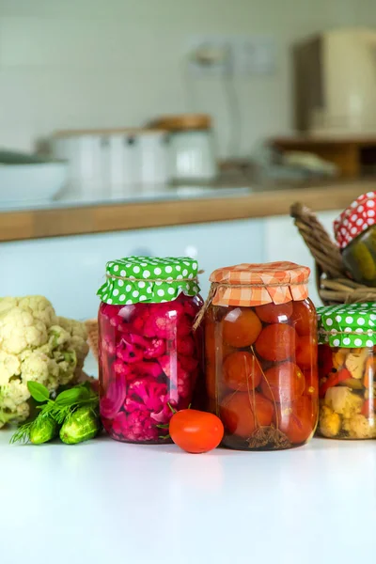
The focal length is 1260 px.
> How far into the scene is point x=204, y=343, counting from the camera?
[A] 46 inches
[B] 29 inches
A
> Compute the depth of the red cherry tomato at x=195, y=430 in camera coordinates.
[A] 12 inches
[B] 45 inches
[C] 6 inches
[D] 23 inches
B
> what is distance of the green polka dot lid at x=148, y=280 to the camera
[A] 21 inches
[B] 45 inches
B
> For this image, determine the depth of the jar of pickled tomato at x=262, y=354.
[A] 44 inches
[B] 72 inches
A
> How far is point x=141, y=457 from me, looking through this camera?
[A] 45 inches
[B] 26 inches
A
